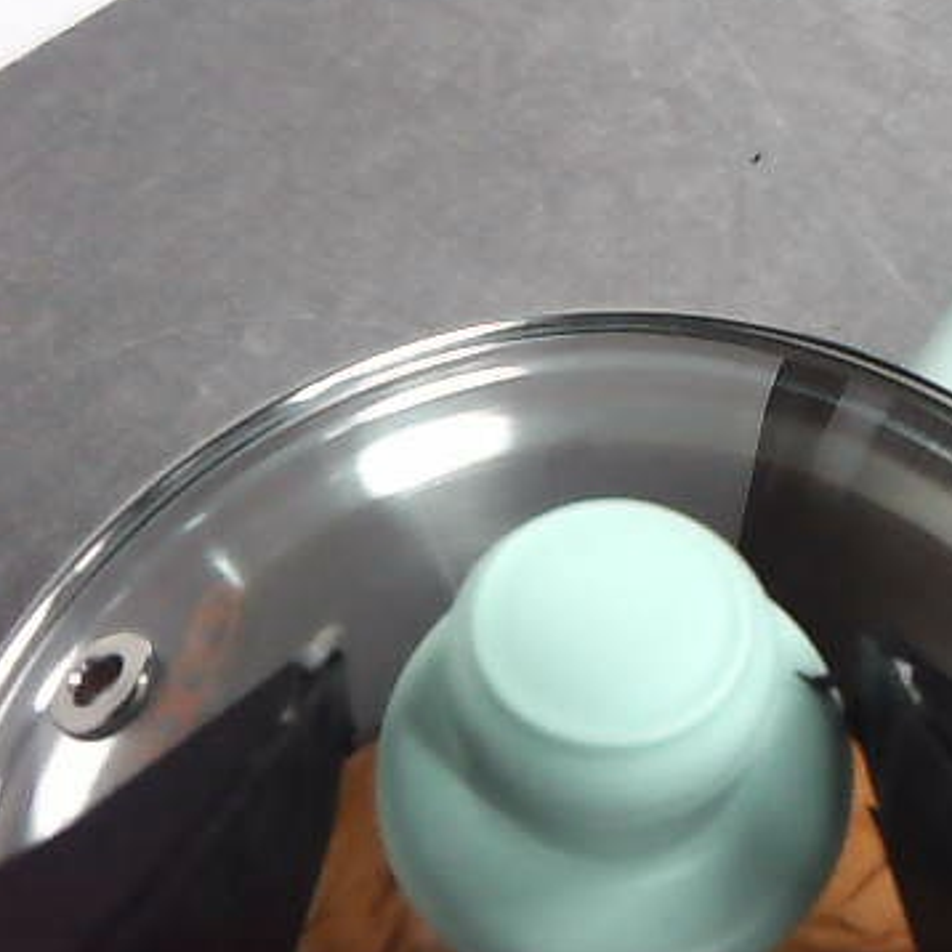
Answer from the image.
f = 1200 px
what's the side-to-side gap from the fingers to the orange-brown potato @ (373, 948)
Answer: 2.6 centimetres left to line up with the orange-brown potato @ (373, 948).
